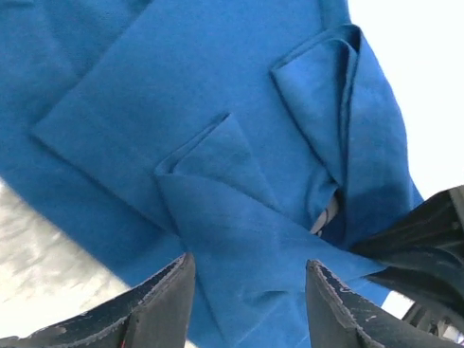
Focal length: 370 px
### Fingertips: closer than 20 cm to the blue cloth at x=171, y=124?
Yes

